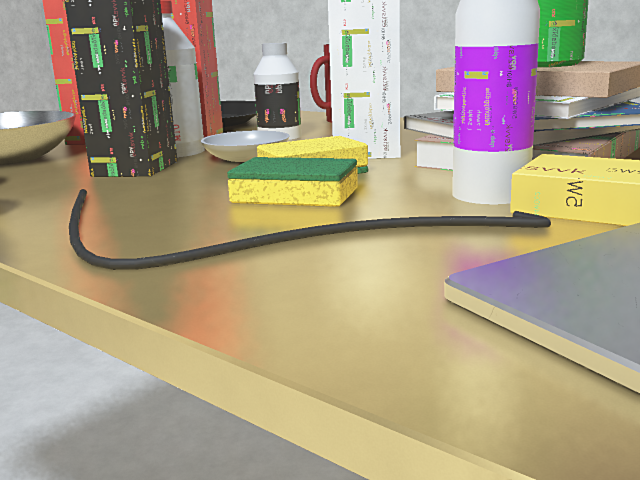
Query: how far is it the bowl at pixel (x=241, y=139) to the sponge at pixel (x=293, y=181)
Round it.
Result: Roughly 25 cm.
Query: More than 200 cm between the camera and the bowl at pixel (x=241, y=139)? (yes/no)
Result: No.
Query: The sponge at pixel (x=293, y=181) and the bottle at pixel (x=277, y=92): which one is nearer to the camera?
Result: The sponge.
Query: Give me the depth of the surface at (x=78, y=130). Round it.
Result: Roughly 86 cm.
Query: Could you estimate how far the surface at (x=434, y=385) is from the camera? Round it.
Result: Roughly 27 cm.
